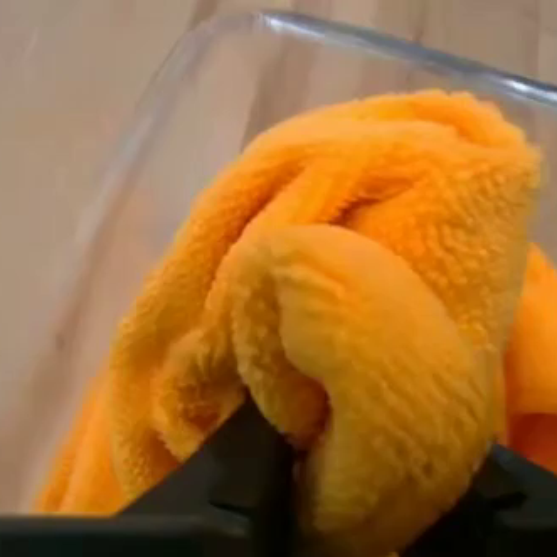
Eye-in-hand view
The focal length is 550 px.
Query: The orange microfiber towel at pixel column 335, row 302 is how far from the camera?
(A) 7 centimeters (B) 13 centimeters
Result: A
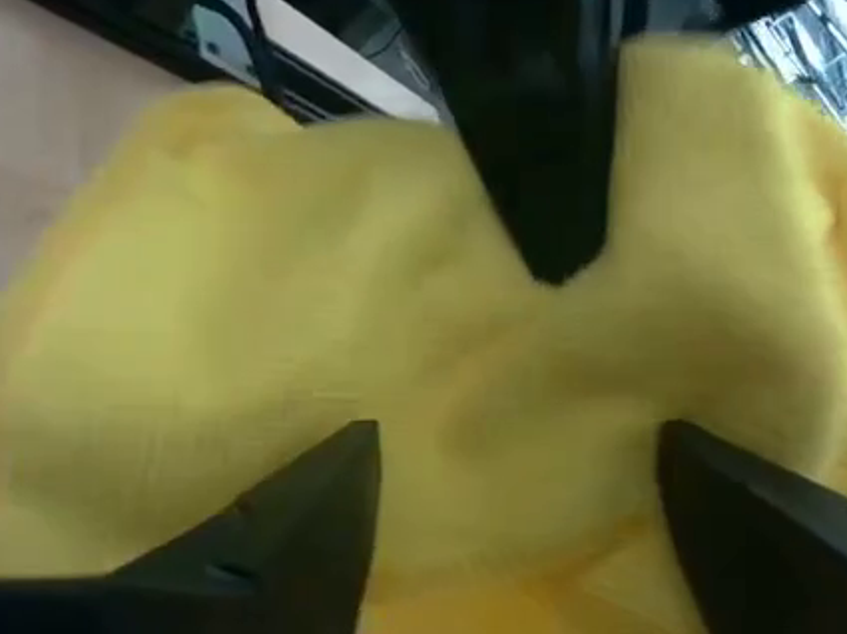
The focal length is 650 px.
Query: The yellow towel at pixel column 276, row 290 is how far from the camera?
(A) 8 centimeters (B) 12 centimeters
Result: B
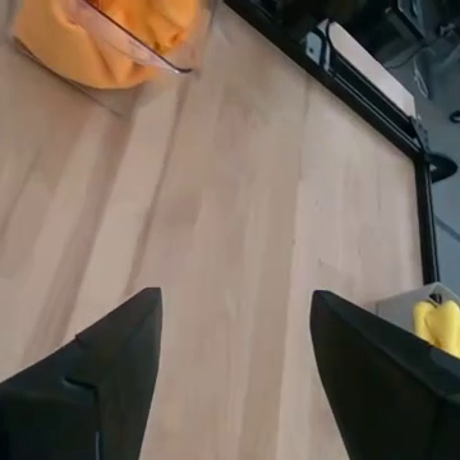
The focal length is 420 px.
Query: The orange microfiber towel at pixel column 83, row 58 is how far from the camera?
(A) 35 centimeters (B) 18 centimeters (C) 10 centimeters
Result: A
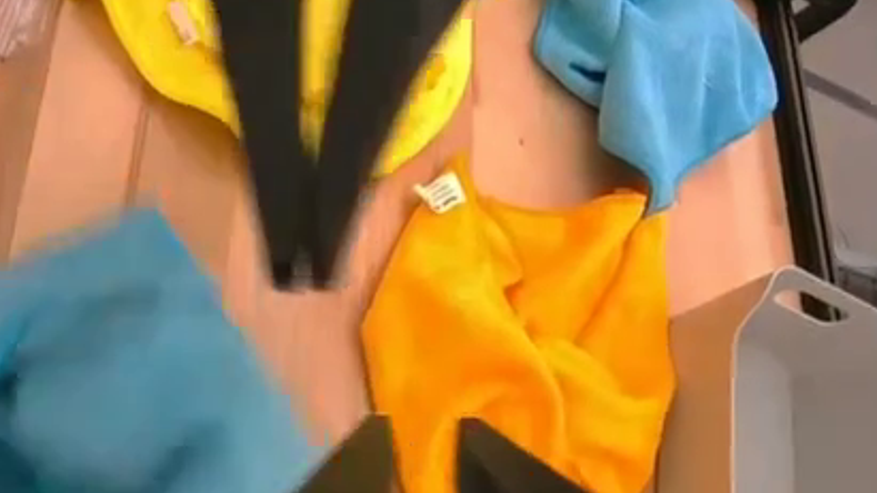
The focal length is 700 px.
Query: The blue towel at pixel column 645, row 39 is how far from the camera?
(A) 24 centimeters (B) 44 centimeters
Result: B
